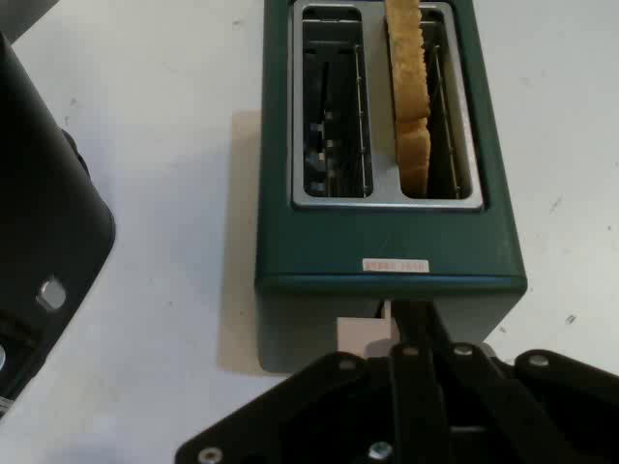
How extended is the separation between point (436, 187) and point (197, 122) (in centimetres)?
24.9

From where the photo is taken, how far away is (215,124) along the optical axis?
0.501m

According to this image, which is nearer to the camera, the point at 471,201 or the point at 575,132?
the point at 471,201

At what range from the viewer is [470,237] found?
27.6 cm

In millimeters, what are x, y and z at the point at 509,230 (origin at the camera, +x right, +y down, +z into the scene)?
(94, 0, 279)

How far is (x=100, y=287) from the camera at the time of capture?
425 millimetres

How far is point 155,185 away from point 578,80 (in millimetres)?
387

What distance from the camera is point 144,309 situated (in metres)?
0.419

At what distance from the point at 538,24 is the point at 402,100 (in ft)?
1.242

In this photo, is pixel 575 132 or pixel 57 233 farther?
pixel 575 132

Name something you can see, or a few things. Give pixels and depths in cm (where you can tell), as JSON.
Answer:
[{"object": "lever", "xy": [367, 336]}, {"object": "toaster", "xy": [387, 243], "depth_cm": 27.3}]

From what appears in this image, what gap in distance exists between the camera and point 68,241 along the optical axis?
378 mm

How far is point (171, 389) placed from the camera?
0.392 metres

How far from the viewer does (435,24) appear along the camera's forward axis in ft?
1.126

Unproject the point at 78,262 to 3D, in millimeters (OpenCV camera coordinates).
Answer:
(-157, 21, 399)

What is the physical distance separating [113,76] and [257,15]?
0.487 ft

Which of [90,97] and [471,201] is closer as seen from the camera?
[471,201]

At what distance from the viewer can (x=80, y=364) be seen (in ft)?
1.305
